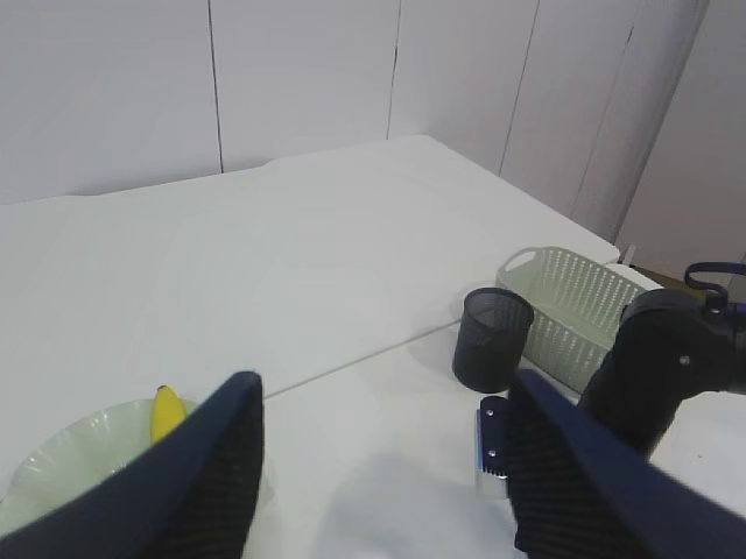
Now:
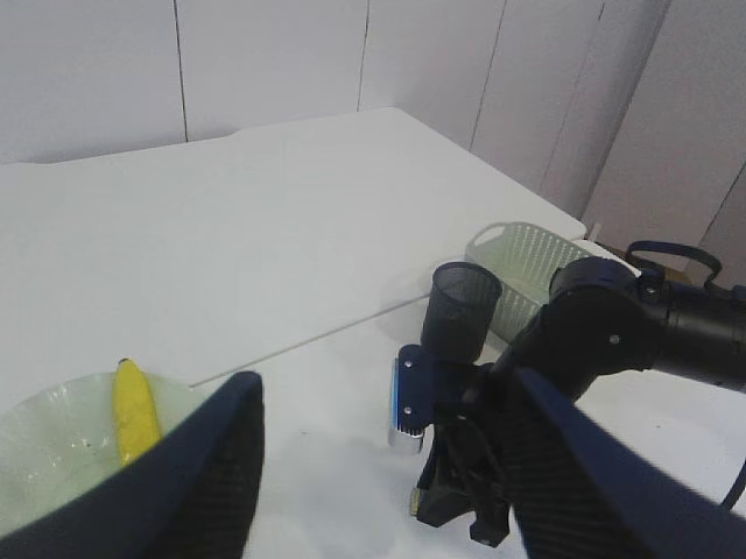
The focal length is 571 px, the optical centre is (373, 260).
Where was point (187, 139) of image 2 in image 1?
[222, 169]
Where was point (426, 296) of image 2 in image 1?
[456, 322]
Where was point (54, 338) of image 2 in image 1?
[95, 365]
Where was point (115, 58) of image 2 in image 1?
[155, 95]
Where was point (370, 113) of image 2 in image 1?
[399, 140]
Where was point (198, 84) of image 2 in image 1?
[233, 117]
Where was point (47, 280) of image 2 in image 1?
[89, 308]
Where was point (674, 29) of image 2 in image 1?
[705, 50]
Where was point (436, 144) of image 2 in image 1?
[465, 170]
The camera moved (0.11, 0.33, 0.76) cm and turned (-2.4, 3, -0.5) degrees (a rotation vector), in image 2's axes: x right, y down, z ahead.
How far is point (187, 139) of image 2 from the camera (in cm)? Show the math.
Same point in image 1: (222, 169)
Lens distortion: small
Without the rotation = (222, 169) rotated by (2.4, -3, 0.5) degrees = (189, 141)
Parallax in x = 189 - 187 = 2 px, too small to triangulate
Depth by eye ≈ 113.1 cm
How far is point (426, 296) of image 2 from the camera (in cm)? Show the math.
Same point in image 1: (456, 322)
Lens distortion: small
Without the rotation = (456, 322) rotated by (2.4, -3, 0.5) degrees = (425, 298)
Parallax in y = 298 - 296 = 2 px, too small to triangulate
Depth by eye ≈ 81.9 cm
